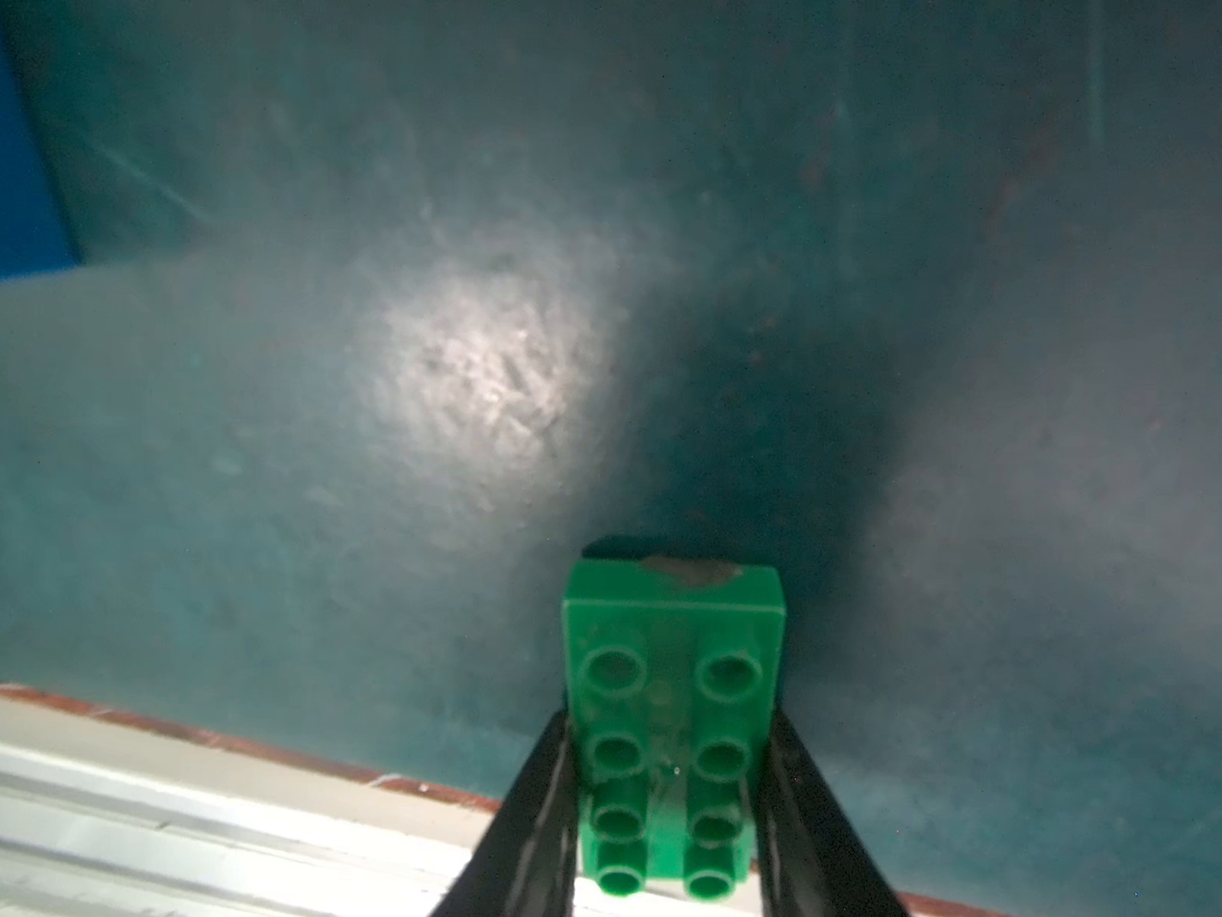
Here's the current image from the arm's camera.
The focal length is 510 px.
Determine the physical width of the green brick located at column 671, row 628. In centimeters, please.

approximately 3.0 centimeters

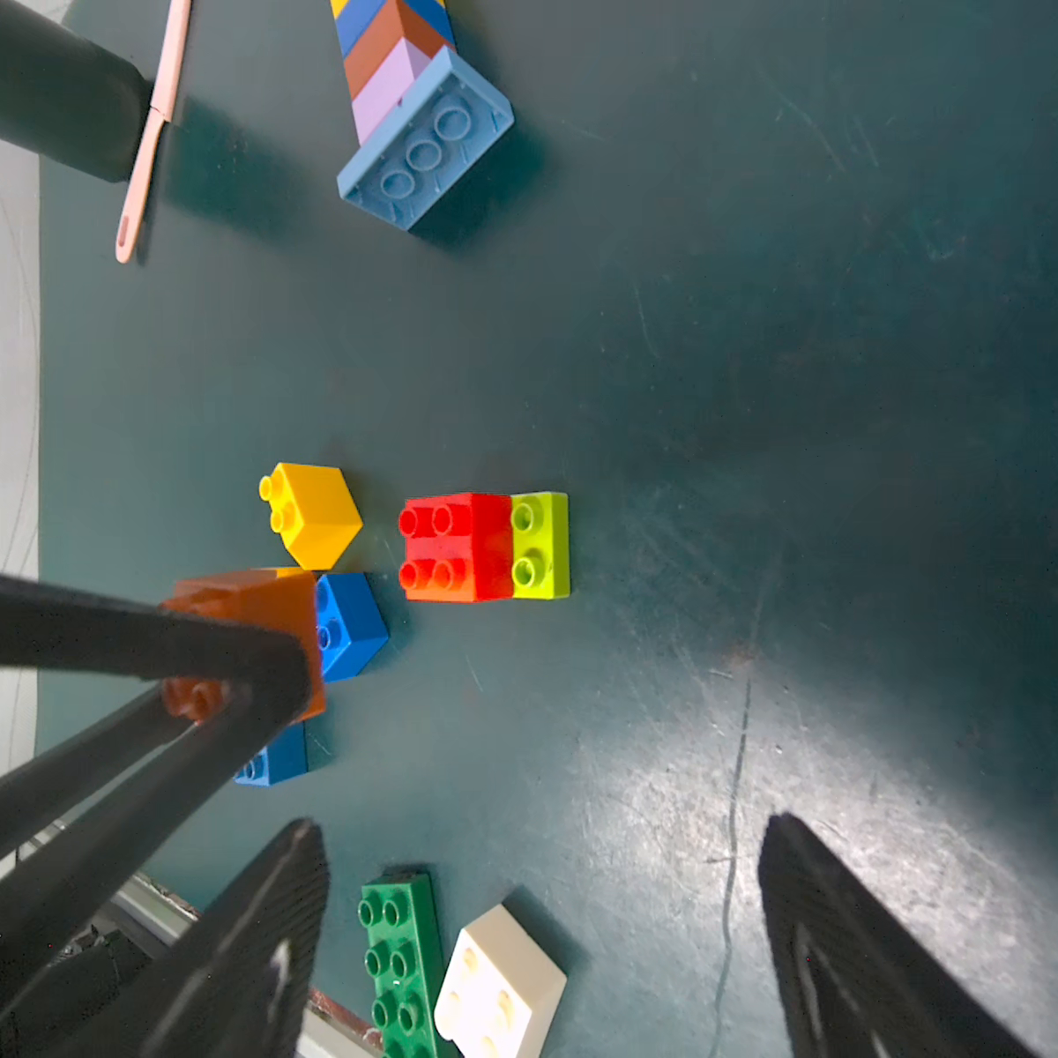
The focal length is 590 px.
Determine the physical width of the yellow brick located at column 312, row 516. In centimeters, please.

approximately 3.4 centimeters

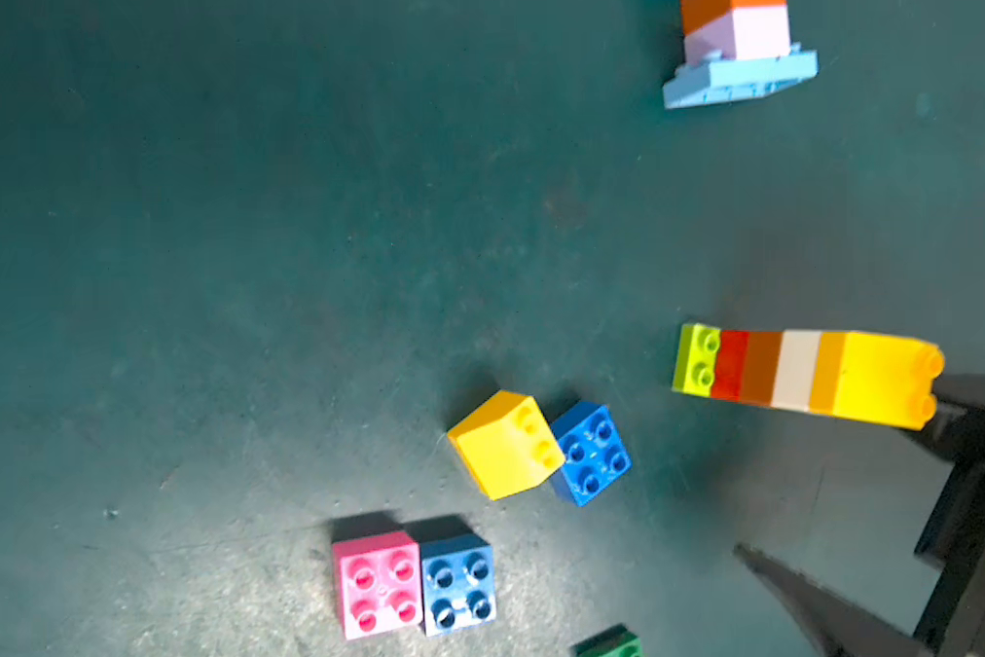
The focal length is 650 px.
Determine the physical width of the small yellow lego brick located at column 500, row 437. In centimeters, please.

approximately 3.7 centimeters

